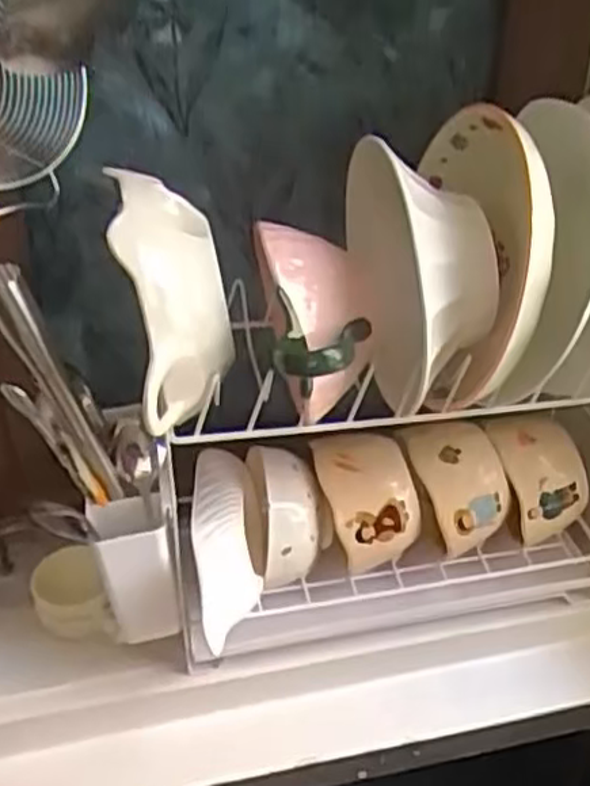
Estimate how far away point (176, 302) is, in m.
0.461
